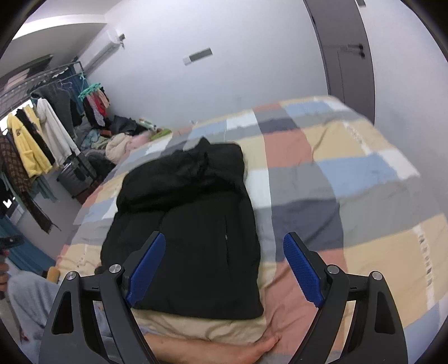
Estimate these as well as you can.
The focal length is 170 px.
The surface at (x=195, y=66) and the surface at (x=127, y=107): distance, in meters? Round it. Approximately 1.12 m
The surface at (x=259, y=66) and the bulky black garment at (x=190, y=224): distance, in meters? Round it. Approximately 1.92 m
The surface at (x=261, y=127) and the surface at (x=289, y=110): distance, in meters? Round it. Approximately 0.24 m
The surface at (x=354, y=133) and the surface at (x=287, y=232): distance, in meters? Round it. Approximately 0.53 m
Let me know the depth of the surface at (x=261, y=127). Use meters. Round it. Approximately 0.81 m
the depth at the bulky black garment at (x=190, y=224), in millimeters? Approximately 440 mm
